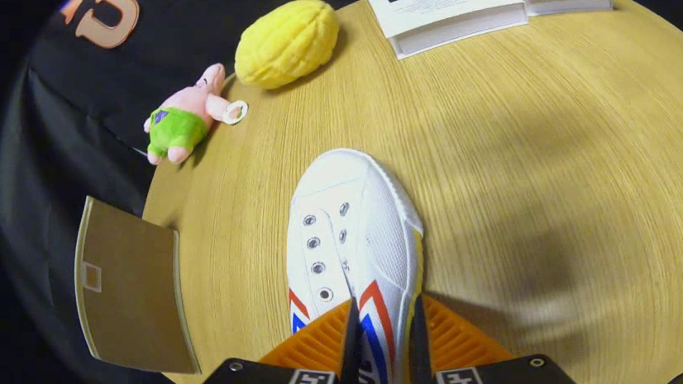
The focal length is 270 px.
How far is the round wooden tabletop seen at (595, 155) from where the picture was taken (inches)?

4.6in

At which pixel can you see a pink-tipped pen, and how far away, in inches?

not visible

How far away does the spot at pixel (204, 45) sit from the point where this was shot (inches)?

22.9in

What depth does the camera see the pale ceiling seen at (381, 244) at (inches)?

not visible

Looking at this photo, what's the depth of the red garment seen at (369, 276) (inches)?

not in frame

